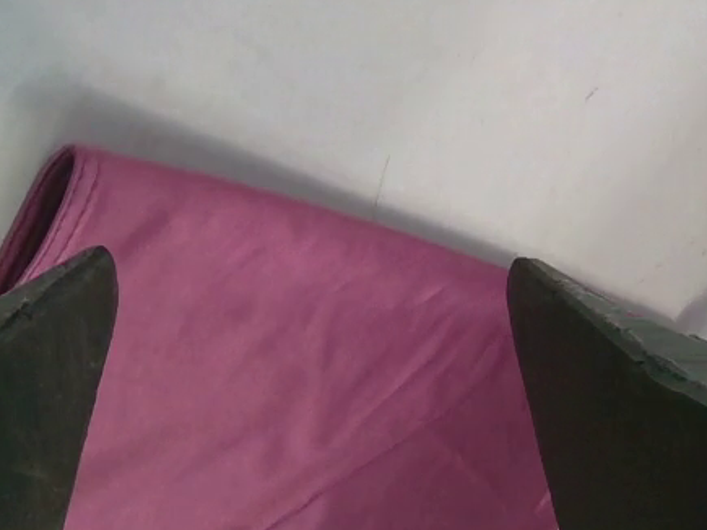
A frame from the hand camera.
Distance from the fingertips to the fabric @ (314,446): 0.16 m.
